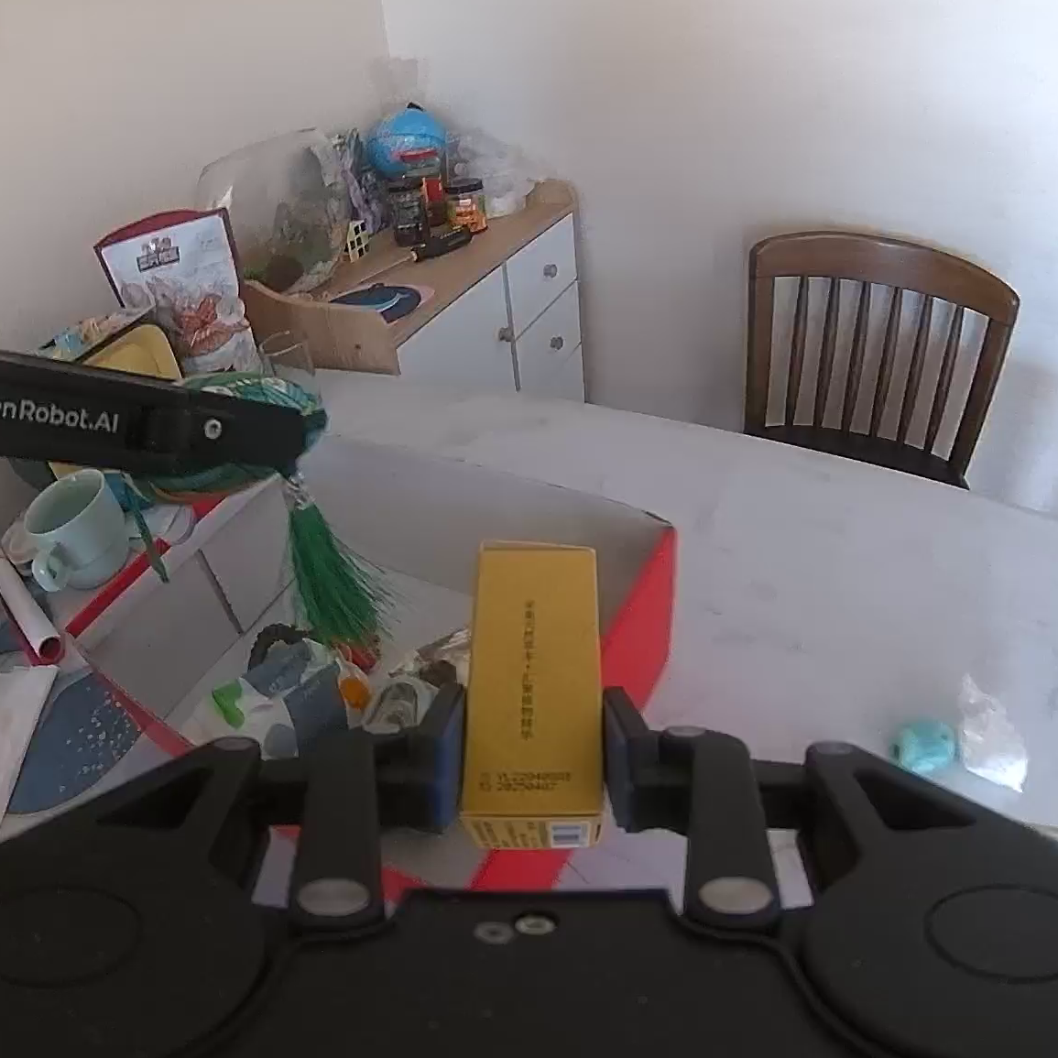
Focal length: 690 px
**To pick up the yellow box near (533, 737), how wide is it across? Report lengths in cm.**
~2.6 cm

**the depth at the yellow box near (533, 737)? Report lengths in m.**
~0.126 m

